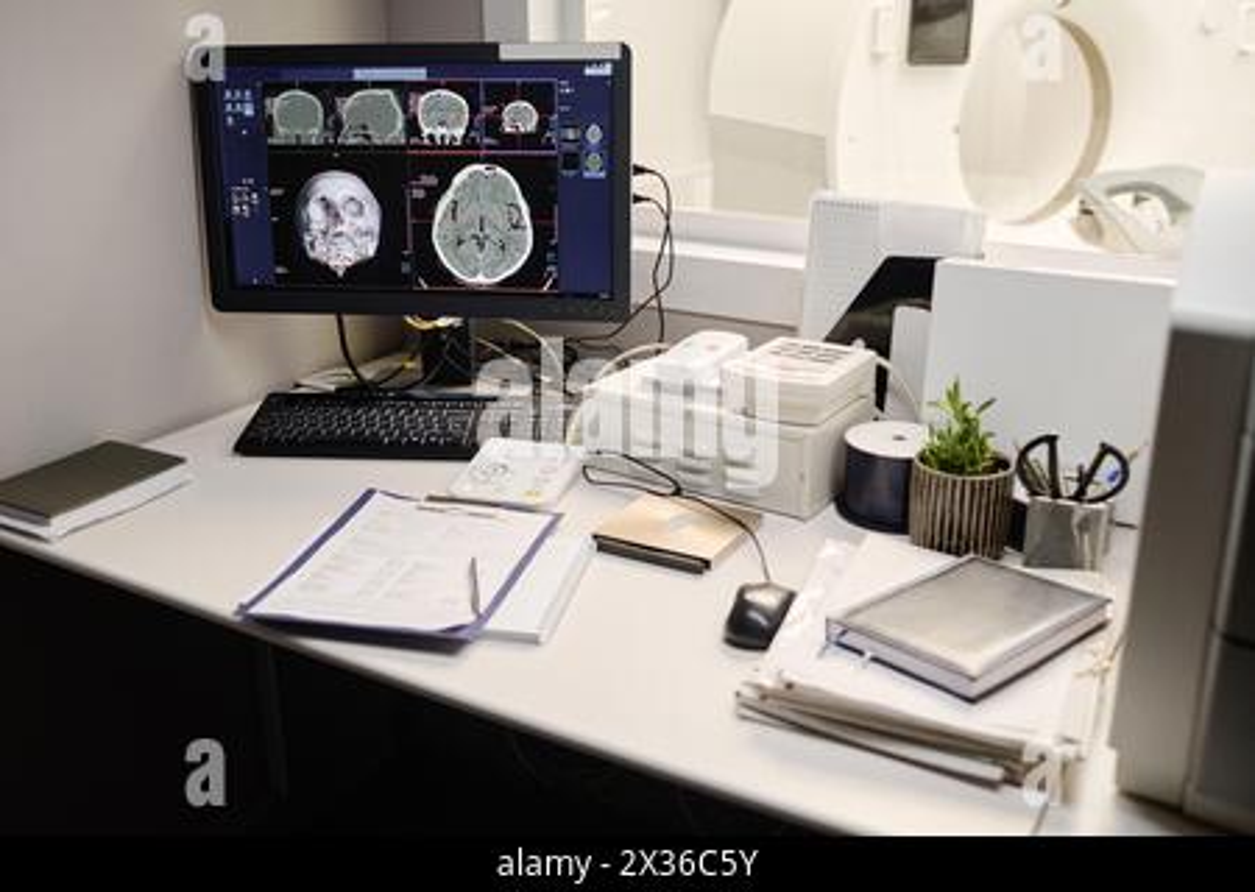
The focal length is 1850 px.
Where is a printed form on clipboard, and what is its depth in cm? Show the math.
Pixel: (405, 570)
Opposite edges: (241, 606), (556, 525)
Size in the image = sqrt((556 - 241)^2 + (606 - 525)^2) = 325 px
Physical size: about 32.6 cm
Depth = focal length * physical size / size in the image = 1850 * 32.6 / 325 = 185.6 cm
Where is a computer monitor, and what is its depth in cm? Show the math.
Pixel: (419, 179)
Opposite edges: (202, 179), (626, 185)
Size in the image = sqrt((626 - 202)^2 + (185 - 179)^2) = 424 px
Physical size: about 50.4 cm
Depth = focal length * physical size / size in the image = 1850 * 50.4 / 424 = 219.9 cm
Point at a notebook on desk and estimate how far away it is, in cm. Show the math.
Pixel: (971, 625)
Opposite edges: (829, 636), (1108, 614)
Size in the image = sqrt((1108 - 829)^2 + (636 - 614)^2) = 280 px
Physical size: about 25.4 cm
Depth = focal length * physical size / size in the image = 1850 * 25.4 / 280 = 167.8 cm
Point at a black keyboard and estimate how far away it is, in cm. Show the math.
Pixel: (394, 425)
Opposite edges: (244, 430), (570, 416)
Size in the image = sqrt((570 - 244)^2 + (430 - 416)^2) = 326 px
Physical size: about 39.0 cm
Depth = focal length * physical size / size in the image = 1850 * 39.0 / 326 = 221.3 cm
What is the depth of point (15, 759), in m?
2.106
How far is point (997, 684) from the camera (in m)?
1.623
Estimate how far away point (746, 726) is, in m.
1.640
